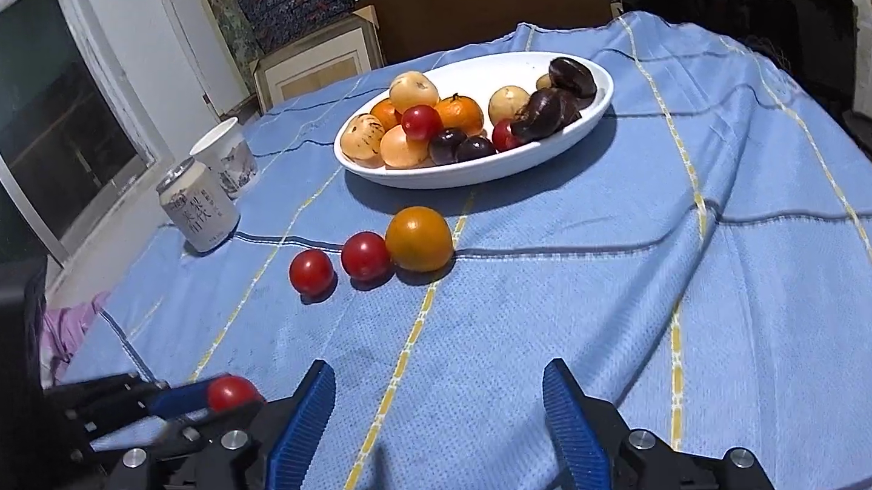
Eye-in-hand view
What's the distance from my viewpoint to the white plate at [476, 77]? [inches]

15.3

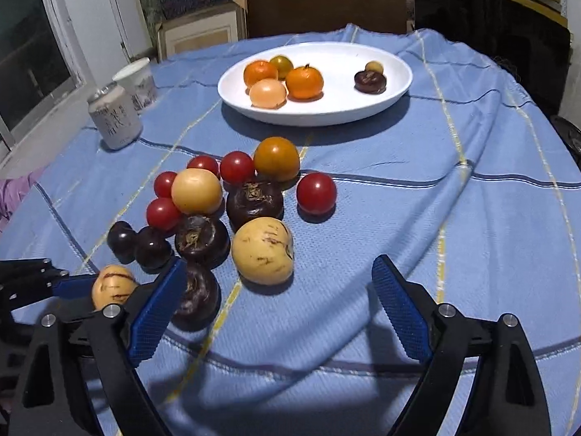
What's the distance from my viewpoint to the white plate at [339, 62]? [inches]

14.5

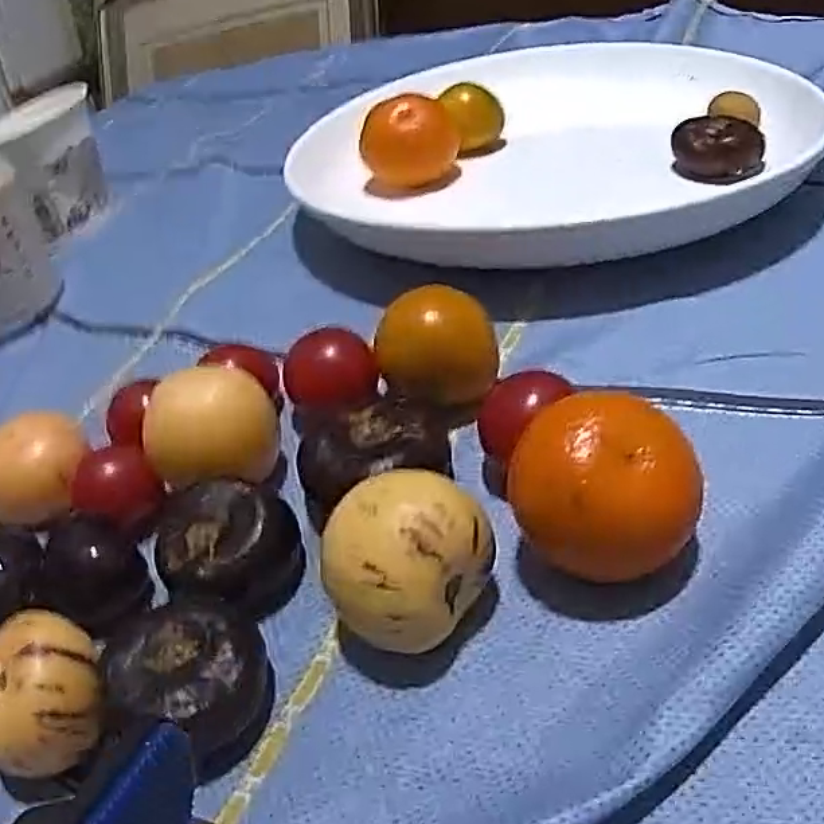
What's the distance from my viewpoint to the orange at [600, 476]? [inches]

7.2

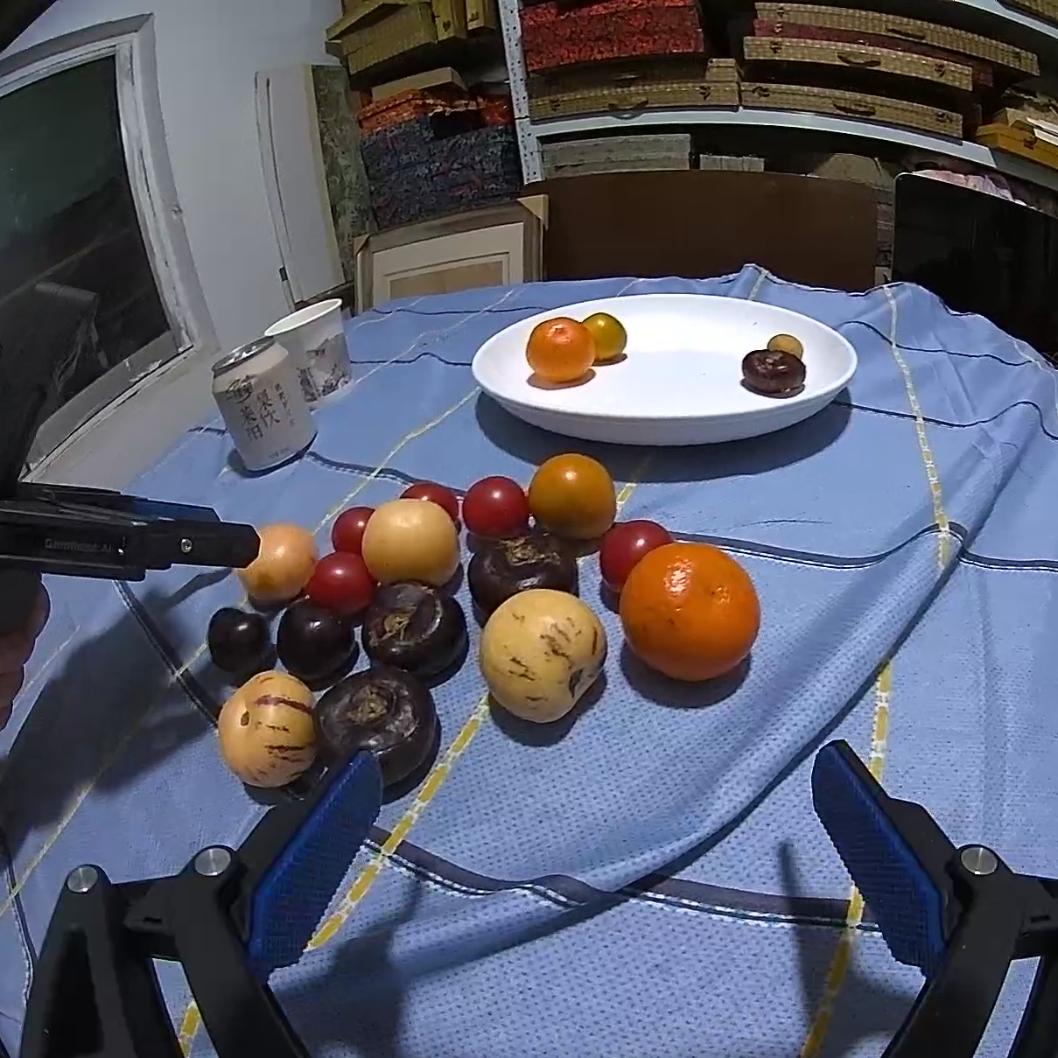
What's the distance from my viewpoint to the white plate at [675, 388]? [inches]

13.2

